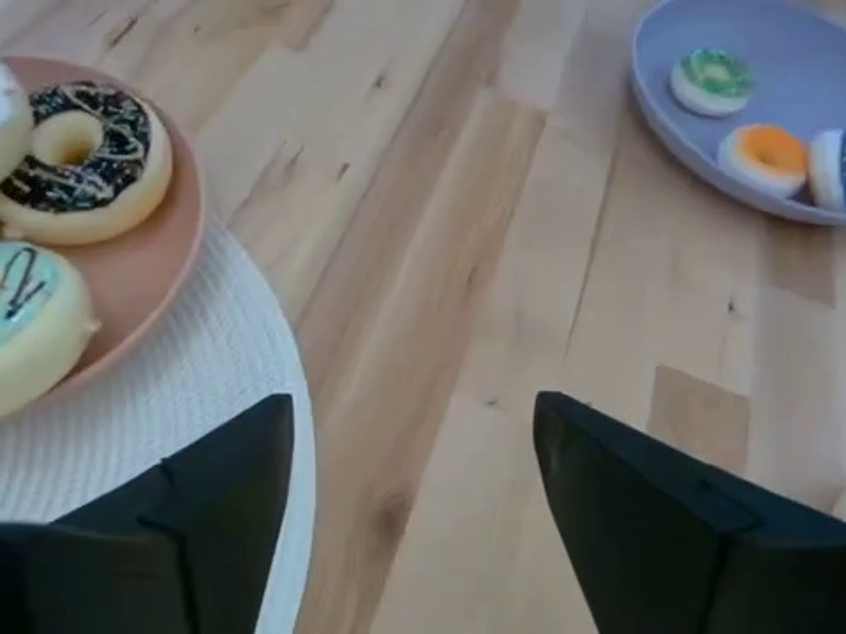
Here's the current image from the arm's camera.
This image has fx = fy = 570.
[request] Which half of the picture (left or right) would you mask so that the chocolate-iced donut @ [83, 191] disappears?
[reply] left
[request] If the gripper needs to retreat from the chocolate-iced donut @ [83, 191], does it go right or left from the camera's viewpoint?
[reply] right
